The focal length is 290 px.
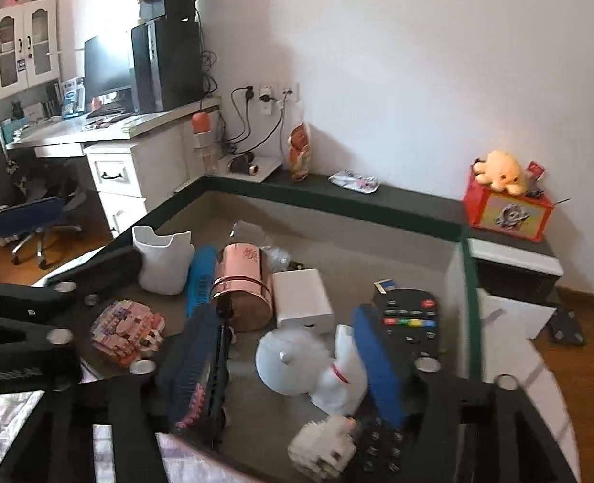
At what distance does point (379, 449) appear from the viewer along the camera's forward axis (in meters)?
0.122

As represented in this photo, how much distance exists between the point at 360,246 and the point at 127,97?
151.5 centimetres

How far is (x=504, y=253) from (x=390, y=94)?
2.275ft

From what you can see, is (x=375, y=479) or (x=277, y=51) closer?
(x=375, y=479)

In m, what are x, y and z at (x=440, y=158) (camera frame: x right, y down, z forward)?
(0.567, -0.320, 1.027)

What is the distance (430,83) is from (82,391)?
1172 millimetres

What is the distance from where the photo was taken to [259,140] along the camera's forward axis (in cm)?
122.6

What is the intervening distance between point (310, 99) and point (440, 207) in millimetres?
659

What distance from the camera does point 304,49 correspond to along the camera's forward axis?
96.3 cm

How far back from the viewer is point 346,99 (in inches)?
40.58

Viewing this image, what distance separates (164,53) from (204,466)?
1.154 m

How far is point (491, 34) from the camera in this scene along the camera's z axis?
688 millimetres

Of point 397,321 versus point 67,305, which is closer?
point 67,305

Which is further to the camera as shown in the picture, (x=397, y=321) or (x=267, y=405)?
(x=397, y=321)

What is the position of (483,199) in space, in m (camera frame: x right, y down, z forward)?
(0.639, -0.138, 0.853)

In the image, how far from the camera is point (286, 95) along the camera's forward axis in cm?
109.4

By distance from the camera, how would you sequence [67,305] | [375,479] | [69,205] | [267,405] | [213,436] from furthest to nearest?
[69,205] > [267,405] > [213,436] > [375,479] > [67,305]

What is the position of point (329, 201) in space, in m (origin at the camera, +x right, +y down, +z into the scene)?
(0.031, -0.038, 0.277)

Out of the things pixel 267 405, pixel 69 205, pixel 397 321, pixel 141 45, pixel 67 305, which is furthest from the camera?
pixel 69 205

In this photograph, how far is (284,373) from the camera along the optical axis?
0.143m

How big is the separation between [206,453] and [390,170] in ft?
3.860

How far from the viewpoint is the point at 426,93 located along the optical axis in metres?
0.914

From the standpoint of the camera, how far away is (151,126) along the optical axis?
85.3cm
